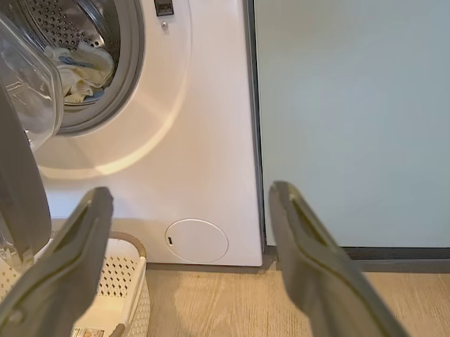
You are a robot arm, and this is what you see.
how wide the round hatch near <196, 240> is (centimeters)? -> About 11.2 cm, judging by the image.
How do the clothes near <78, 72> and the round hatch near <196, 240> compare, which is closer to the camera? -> Looks like the clothes.
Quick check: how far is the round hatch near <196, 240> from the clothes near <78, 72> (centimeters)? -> Somewhere around 35.1 cm.
